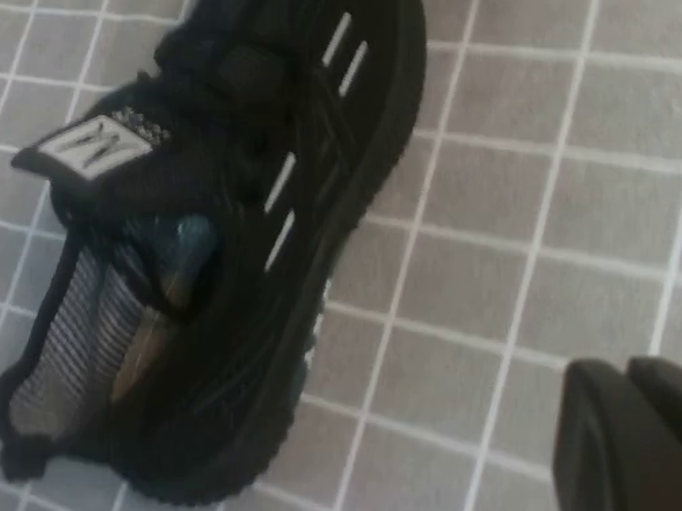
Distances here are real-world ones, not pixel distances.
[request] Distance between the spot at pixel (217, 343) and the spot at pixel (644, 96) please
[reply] Around 0.189 m, point to point.
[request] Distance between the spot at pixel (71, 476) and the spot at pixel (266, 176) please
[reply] Around 0.162 m, point to point.
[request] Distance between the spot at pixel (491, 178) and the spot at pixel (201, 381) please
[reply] Around 0.141 m, point to point.
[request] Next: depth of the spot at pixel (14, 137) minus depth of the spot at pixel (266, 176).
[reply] The gap is 0.097 m.
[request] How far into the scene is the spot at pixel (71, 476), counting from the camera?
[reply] About 0.359 m.
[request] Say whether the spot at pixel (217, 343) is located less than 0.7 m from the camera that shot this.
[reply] yes
